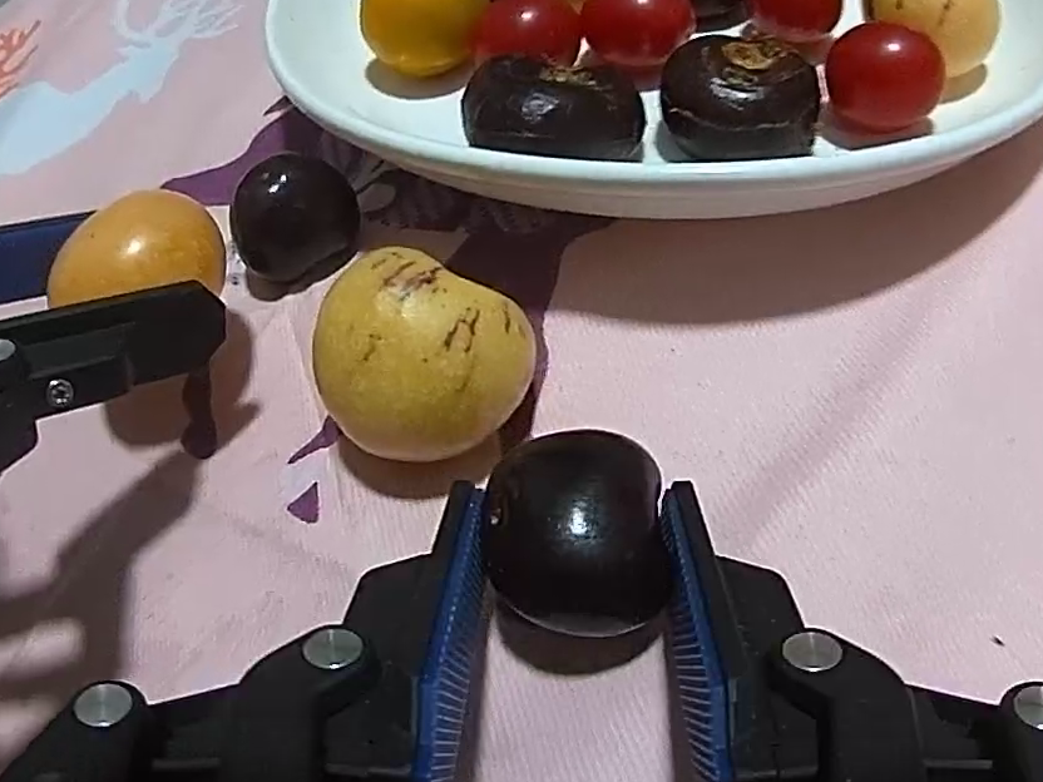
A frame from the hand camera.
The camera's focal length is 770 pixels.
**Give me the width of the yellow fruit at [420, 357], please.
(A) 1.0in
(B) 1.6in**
B

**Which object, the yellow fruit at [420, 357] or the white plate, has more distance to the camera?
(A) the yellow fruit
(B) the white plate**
B

